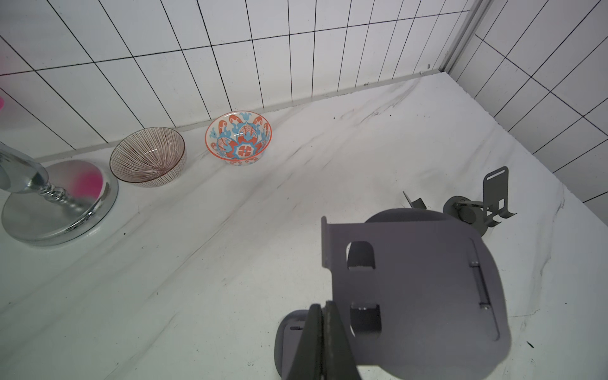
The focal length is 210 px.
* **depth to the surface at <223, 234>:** 35.8 centimetres
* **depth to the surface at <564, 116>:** 47.1 centimetres
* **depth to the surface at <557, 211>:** 43.8 centimetres
